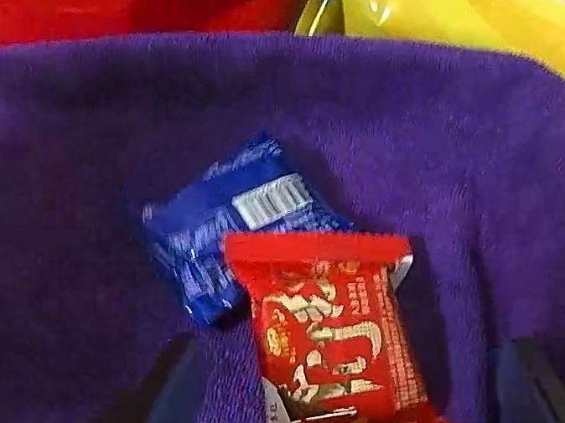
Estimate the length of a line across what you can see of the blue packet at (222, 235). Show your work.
Actual size ~ 5.3 cm
Edges: (165, 274), (304, 181)
Apparent size = sqrt((304 - 165)**2 + (274 - 181)**2) = 167 px
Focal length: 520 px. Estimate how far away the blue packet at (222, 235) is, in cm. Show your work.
Depth = focal length * actual size / apparent size = 520 * 5.3 / 167 = 16.5 cm
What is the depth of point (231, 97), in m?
0.18
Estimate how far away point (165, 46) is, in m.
0.18
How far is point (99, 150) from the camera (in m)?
0.19
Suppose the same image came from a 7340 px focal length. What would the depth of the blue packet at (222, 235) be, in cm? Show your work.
Depth = focal length * actual size / apparent size = 7340 * 5.3 / 167 = 232.9 cm
